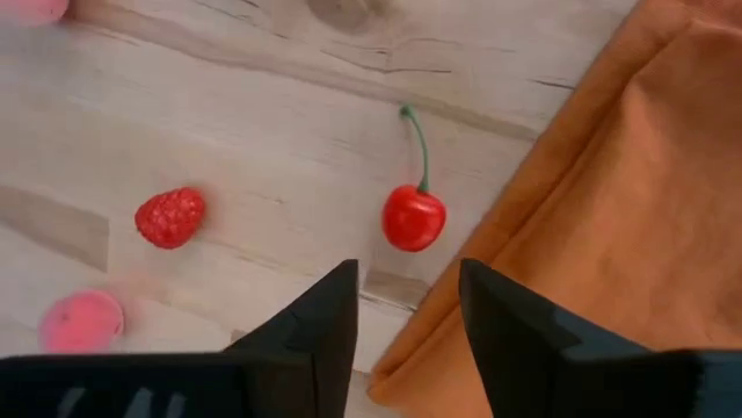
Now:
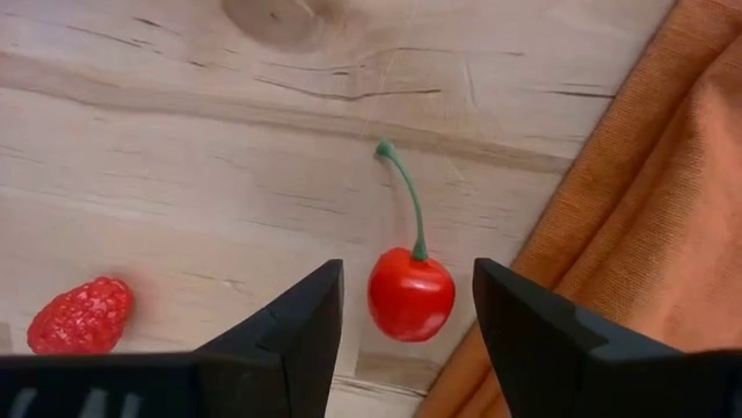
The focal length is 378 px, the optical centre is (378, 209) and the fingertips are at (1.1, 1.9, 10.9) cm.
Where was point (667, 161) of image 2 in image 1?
[604, 140]
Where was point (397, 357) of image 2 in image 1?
[397, 276]
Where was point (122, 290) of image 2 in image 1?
[199, 198]
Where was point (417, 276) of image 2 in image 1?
[419, 202]
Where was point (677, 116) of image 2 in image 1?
[615, 106]
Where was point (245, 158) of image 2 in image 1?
[304, 108]
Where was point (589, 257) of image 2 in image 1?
[548, 206]
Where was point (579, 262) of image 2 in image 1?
[540, 210]
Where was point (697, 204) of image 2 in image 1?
[622, 173]
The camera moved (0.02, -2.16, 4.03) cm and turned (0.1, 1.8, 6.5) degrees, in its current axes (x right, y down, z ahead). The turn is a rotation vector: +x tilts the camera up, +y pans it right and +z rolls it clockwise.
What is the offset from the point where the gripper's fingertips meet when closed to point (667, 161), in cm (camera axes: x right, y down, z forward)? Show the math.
Match in image 1: (604, 140)
Lens distortion: small
Corrected for the turn = (604, 140) rotated by (-0.1, -1.8, -6.5) degrees = (579, 118)
Disparity in x = 579 - 667 = -88 px
Pixels from centre = 579 - 378 = 201 px
Depth = (focal length * move right - pixels from centre * move ahead) / disparity = (378 * 0.02 - 201 * 4.03) / (-88) = (7.56 - 810.03) / (-88) = -802.47 / (-88) = 9.1 cm
Right of the camera = (x - centre x) * depth / focal length = (667 - 378) * 9.1 / 378 = 7.0 cm
Down from the camera = (y - centre y) * depth / focal length = (161 - 209) * 9.1 / 378 = -1.2 cm
From the fingertips = (right, down, depth) - fingertips = (7.0, -1.2, 9.1) - (1.1, 1.9, 10.9) = (5.9, -3.1, -1.8) cm
Between the fingers? no
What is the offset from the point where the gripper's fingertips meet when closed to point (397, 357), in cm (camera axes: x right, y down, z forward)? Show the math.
Match in image 1: (397, 276)
Lens distortion: small
Corrected for the turn = (397, 276) rotated by (-0.1, -1.8, -6.5) degrees = (393, 275)
Disparity in y = 275 - 357 = -82 px
Pixels from centre = 275 - 209 = 66 px
Depth = (focal length * move down - pixels from centre * move ahead) / disparity = (378 * (-2.16) - 66 * 4.03) / (-82) = (-816.48 - 265.98) / (-82) = -1082.46 / (-82) = 13.2 cm
Right of the camera = (x - centre x) * depth / focal length = (397 - 378) * 13.2 / 378 = 0.7 cm
Down from the camera = (y - centre y) * depth / focal length = (357 - 209) * 13.2 / 378 = 5.2 cm
From the fingertips = (right, down, depth) - fingertips = (0.7, 5.2, 13.2) - (1.1, 1.9, 10.9) = (-0.4, 3.3, 2.3) cm
Between the fingers? no
